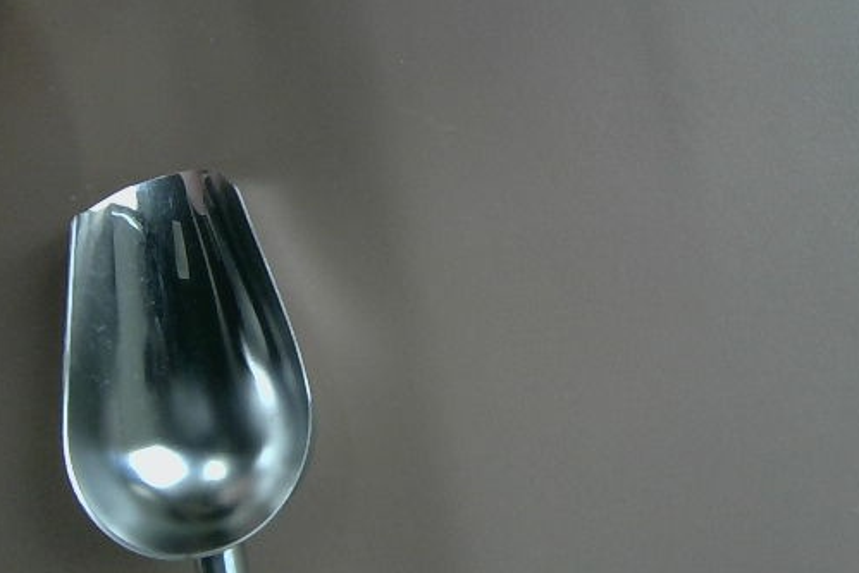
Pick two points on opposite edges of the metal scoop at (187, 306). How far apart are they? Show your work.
True span ≈ 14.9 cm
Endpoints: (187, 172), (187, 556)
Apparent span = 556 - 172 = 384 px
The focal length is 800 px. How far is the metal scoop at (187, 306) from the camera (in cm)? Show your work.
Depth = focal length × true span / apparent span = 800 × 14.9 / 384 = 31.0 cm
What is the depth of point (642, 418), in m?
0.33
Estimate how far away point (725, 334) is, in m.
0.33
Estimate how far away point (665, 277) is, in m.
0.33
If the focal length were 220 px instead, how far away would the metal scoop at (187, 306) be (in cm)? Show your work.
Depth = focal length × true span / apparent span = 220 × 14.9 / 384 = 8.5 cm
